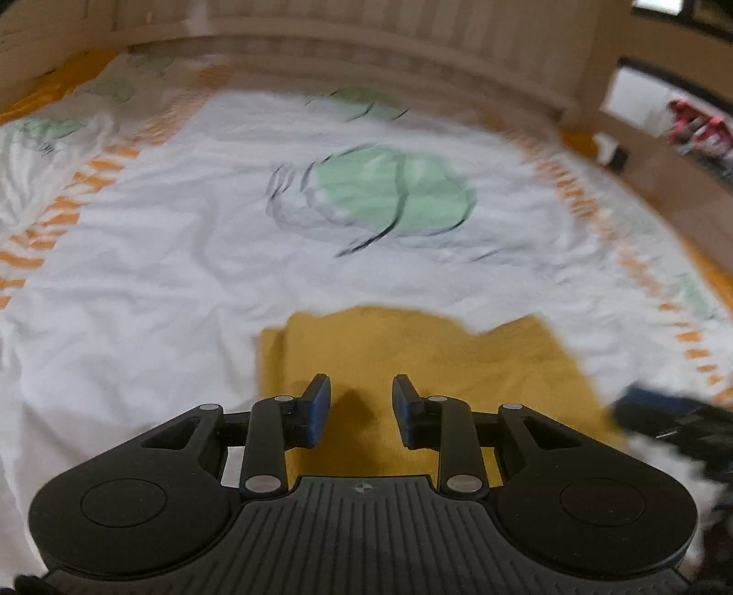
- Can you tell how far the surface at <641, 195> is from the camera? Roughly is fine.
- 0.75 metres
- Let me know the depth of the surface at <170, 70>. Roughly is fine.
- 0.65 metres
- how far away is the surface at <175, 117> from the camera in this shot
Roughly is fine.
- 0.51 metres
- For the surface at <450, 549> and the surface at <391, 149>, whose distance to the camera is larger?
- the surface at <391, 149>
